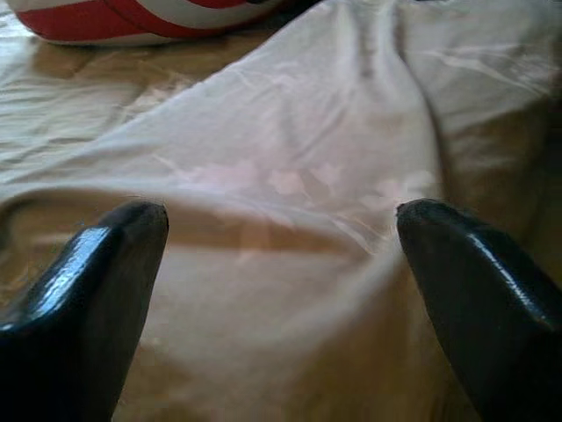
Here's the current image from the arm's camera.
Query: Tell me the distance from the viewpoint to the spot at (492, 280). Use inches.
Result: Around 2.6 inches.
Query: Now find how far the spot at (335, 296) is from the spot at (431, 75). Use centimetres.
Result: Around 22.8 centimetres.
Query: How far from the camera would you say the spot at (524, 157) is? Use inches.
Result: Around 9.7 inches.
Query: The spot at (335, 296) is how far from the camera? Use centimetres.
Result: Around 15.3 centimetres.
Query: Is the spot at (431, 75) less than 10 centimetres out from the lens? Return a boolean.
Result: False
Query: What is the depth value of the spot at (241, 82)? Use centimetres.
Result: Around 35.1 centimetres.
